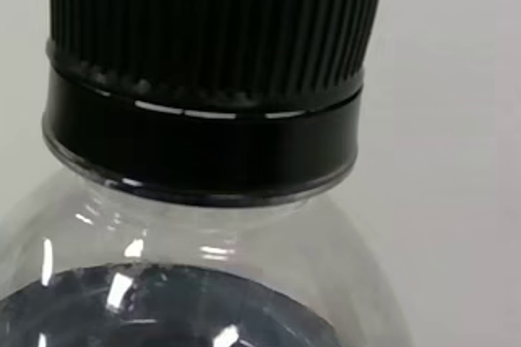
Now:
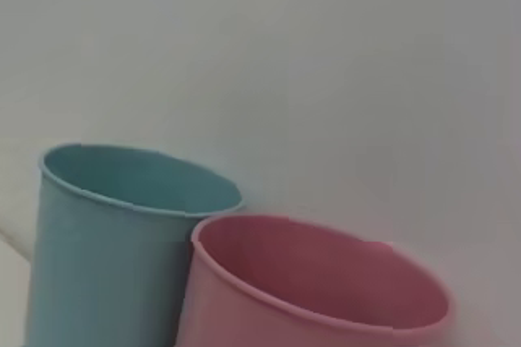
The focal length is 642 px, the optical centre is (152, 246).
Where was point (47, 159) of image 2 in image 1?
out of view
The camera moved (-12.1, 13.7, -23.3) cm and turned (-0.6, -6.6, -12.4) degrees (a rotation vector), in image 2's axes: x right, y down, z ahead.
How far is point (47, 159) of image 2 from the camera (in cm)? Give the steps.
Same point in image 1: out of view, so can't triangulate
Depth by eye ~ 50.5 cm
